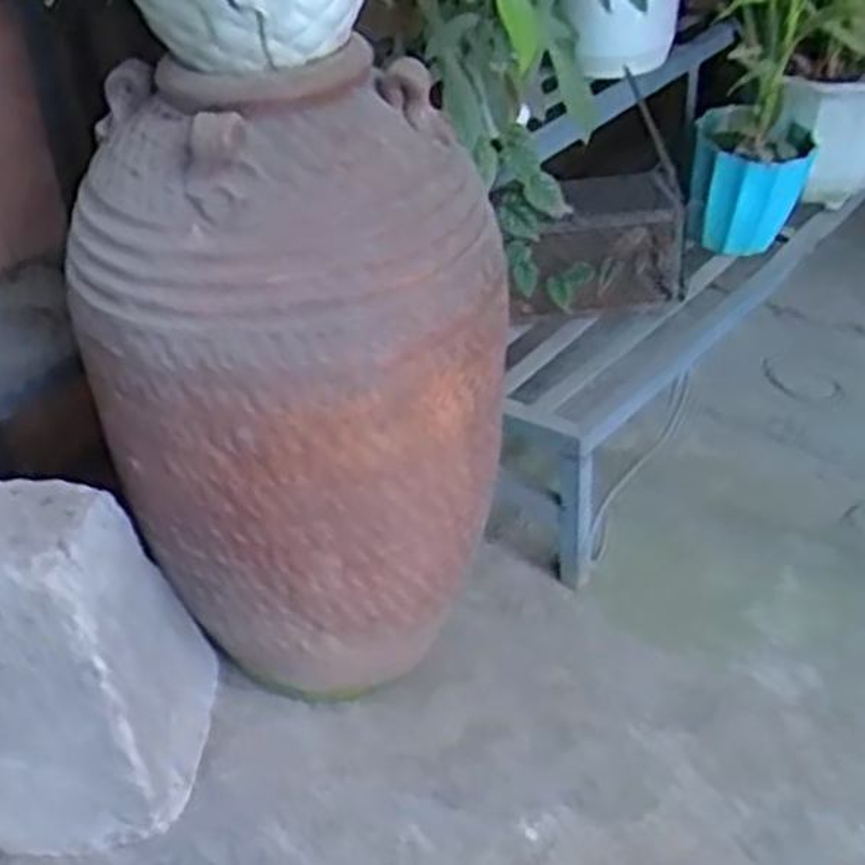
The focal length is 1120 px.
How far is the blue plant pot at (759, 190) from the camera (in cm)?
146.4
